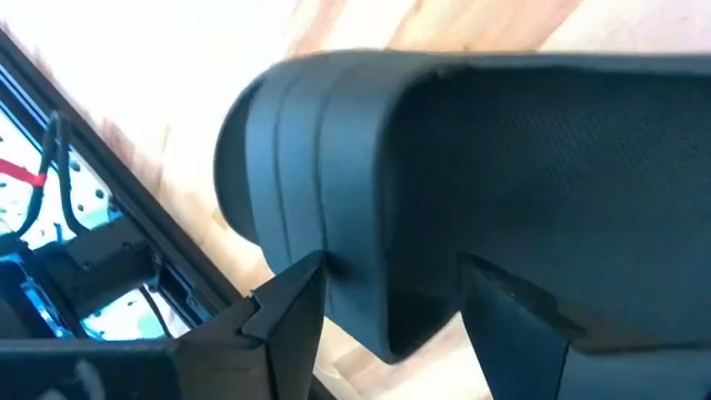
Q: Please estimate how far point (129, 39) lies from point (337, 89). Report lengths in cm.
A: It comes to 19 centimetres.
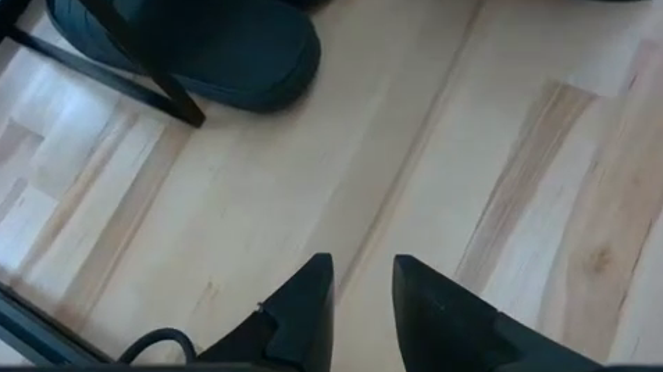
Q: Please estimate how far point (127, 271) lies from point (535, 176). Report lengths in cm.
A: It comes to 26 centimetres.
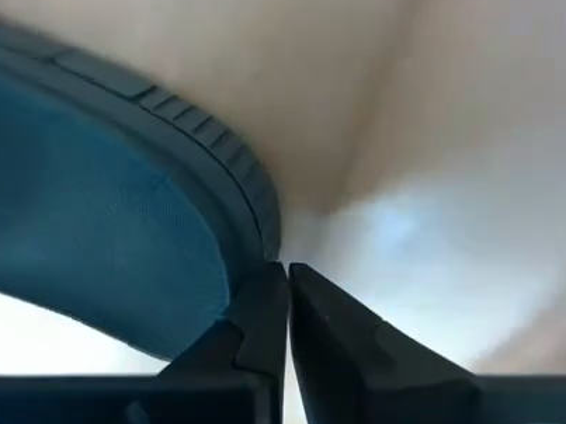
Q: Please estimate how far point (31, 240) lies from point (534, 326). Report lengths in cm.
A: It comes to 13 centimetres.
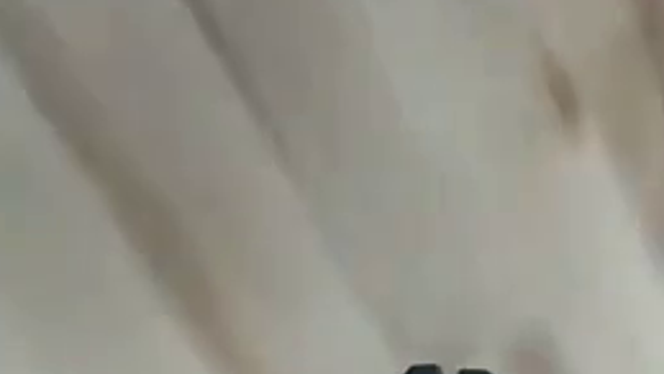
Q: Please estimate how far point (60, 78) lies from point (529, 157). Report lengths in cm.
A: It comes to 13 centimetres.
